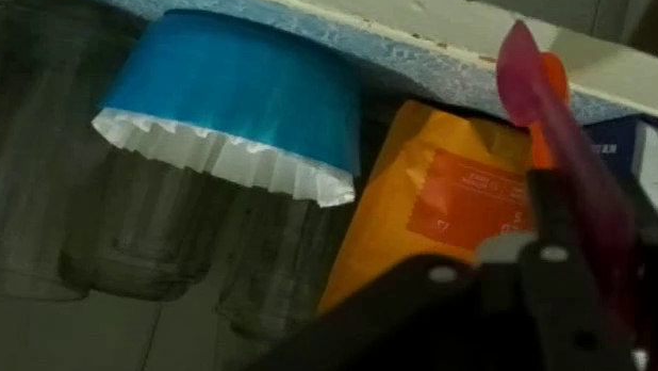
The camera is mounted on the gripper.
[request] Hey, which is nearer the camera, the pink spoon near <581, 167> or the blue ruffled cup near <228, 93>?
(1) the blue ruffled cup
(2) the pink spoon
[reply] (2)
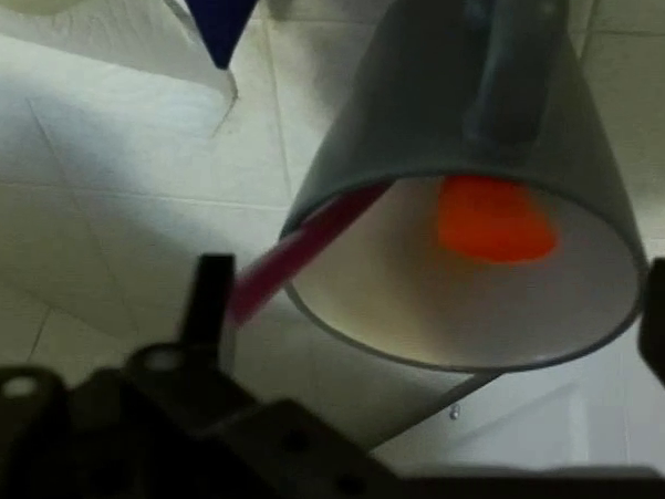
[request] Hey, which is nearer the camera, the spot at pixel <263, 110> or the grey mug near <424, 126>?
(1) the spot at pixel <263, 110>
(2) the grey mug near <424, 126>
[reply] (2)
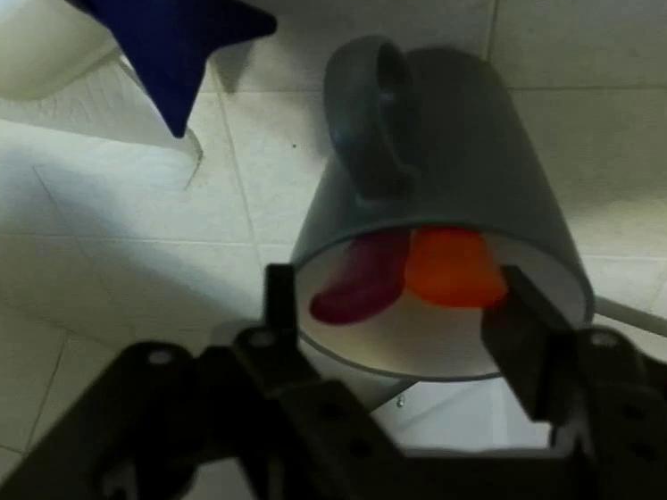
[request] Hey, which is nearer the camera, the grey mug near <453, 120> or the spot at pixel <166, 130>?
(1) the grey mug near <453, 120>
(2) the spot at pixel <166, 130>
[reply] (1)
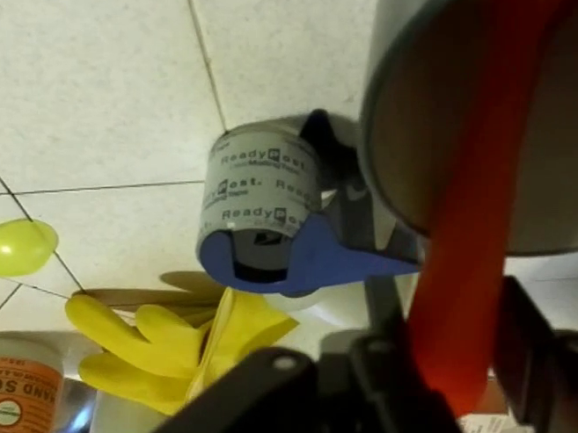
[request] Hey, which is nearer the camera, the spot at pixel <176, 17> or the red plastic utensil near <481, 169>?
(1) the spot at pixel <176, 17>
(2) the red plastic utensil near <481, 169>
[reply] (2)
